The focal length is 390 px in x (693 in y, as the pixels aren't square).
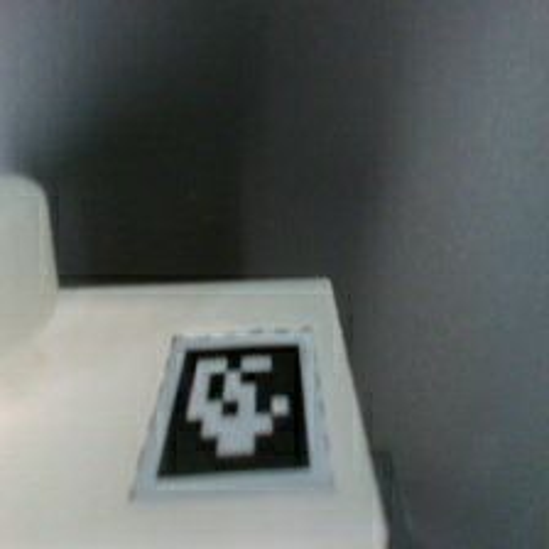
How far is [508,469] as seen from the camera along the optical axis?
0.463 ft

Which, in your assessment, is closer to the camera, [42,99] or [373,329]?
[42,99]

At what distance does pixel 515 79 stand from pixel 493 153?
0.042ft

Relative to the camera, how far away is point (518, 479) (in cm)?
14.2

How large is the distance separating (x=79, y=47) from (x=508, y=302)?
13.6 cm

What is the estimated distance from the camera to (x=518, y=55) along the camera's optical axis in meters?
0.110

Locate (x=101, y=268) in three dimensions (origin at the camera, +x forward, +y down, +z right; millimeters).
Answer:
(117, 0, -53)

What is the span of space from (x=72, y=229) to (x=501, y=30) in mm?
127

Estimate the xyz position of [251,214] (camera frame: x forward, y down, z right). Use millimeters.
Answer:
(116, -9, -8)

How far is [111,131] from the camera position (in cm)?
10.9

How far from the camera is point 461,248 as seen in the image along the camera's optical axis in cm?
12.2

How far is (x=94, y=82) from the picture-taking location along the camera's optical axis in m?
0.106

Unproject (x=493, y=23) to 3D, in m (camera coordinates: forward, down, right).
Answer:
(0.108, -0.039, 0.060)

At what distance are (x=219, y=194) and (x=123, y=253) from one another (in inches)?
1.20

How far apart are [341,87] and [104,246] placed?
0.074m

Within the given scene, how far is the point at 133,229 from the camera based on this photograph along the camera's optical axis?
0.115 meters

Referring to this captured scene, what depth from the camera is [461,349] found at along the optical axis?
130 millimetres

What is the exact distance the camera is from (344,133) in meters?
0.113

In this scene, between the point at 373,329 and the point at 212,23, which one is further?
the point at 373,329

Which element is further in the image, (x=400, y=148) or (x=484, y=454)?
(x=484, y=454)

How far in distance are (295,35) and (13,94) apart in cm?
7.7
